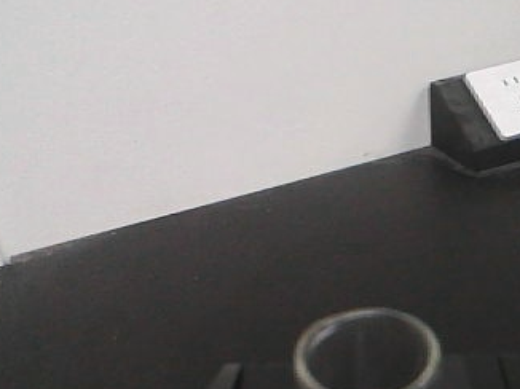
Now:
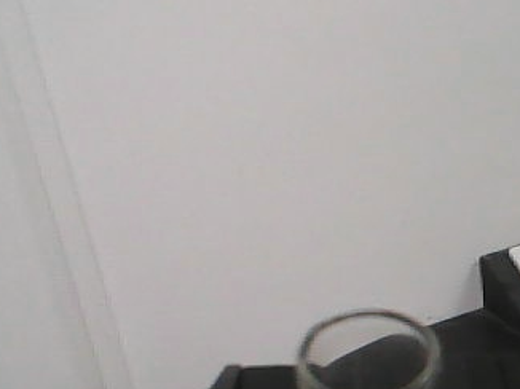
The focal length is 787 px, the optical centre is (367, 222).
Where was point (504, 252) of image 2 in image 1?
[459, 78]
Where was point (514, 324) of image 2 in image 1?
[466, 161]
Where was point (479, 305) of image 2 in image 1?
[426, 140]
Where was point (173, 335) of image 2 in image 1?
[41, 157]
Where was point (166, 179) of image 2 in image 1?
out of view
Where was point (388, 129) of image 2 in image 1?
out of view
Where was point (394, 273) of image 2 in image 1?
[325, 96]
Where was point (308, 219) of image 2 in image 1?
[216, 18]
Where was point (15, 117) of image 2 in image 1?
out of view
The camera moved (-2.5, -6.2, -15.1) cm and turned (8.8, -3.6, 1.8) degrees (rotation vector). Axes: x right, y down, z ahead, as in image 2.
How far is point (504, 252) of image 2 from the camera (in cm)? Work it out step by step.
Same point in image 1: (459, 78)
Lens distortion: small
With the camera's turn undone = (459, 78) rotated by (-8.8, 3.6, -1.8) degrees = (505, 196)
Parallax in y = 196 − 252 = -56 px
Pixels from centre = 196 − 222 = -26 px
Depth = (focal length × move down − pixels from centre × move ahead) / parallax = (787 × (-6.2) − (-26) × (-15.1)) / (-56) = (-4879.4 − 392.6) / (-56) = -5272 / (-56) = 94.1 cm
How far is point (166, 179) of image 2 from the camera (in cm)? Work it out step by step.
Same point in image 1: out of view, so can't triangulate
Depth ≈ 78.4 cm
